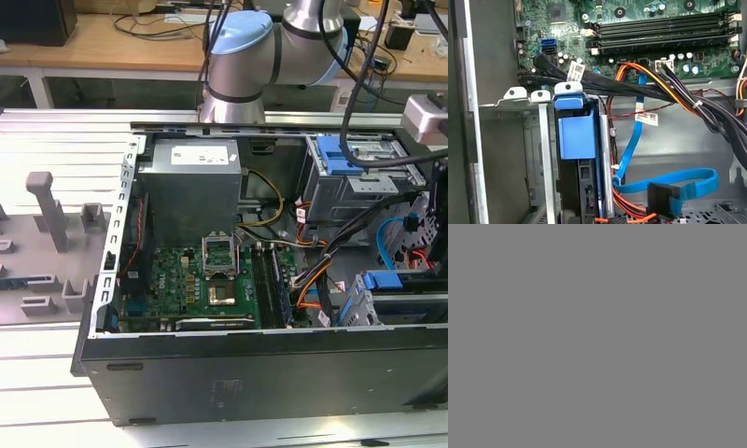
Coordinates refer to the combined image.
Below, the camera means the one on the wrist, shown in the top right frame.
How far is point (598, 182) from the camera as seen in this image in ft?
0.569

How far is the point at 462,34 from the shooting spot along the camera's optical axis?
156mm

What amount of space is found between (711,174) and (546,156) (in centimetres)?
11.2

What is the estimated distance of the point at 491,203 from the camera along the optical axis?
199 mm

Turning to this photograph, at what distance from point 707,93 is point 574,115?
0.637 feet

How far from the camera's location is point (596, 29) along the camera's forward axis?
0.957 ft

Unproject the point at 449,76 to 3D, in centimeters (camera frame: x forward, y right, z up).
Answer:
(15.1, -8.7, 2.1)

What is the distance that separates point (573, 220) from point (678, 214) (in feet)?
0.233

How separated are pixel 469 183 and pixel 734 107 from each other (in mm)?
274

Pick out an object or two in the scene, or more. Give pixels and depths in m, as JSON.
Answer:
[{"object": "disk", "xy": [578, 165], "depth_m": 0.168}]

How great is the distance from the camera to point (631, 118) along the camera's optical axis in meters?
0.319

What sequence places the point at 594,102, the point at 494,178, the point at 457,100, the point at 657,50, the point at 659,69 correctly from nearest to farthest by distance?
1. the point at 457,100
2. the point at 594,102
3. the point at 494,178
4. the point at 659,69
5. the point at 657,50

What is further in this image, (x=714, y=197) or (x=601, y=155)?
(x=714, y=197)

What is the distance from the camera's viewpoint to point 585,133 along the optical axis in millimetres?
164

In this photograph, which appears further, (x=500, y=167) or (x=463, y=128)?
(x=500, y=167)

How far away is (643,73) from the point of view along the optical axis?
0.264 m

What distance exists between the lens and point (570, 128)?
164mm

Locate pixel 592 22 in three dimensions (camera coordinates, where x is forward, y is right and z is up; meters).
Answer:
(0.291, -0.005, 0.095)
